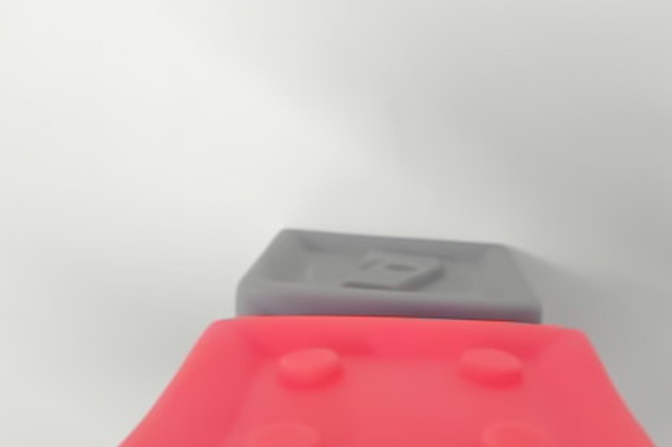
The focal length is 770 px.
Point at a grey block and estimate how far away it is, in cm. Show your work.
Pixel: (311, 274)
Endpoints: (249, 271), (524, 279)
Span in pixels = √((524 − 249)² + (279 − 271)²) = 275 px
Physical span ≈ 5.5 cm
Depth = focal length × physical span / span in pixels = 770 × 5.5 / 275 = 15.4 cm
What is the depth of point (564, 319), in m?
0.194
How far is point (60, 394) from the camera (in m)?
0.201
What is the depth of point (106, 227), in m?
0.189
